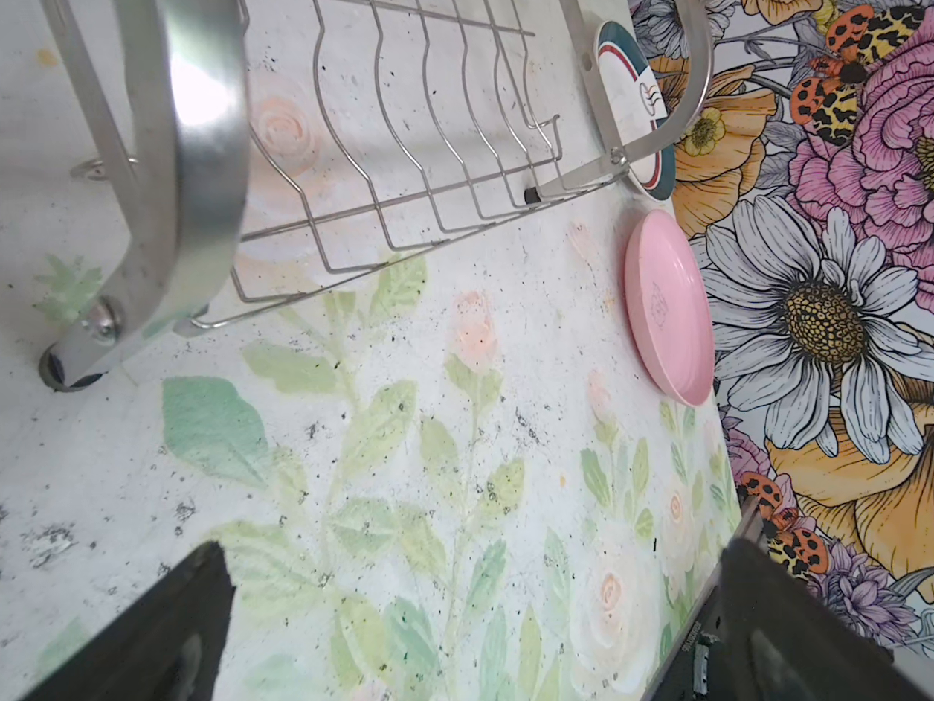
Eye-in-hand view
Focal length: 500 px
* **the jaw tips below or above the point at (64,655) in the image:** above
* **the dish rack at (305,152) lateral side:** left
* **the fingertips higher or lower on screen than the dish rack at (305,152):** lower
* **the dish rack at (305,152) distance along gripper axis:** 18.7 centimetres
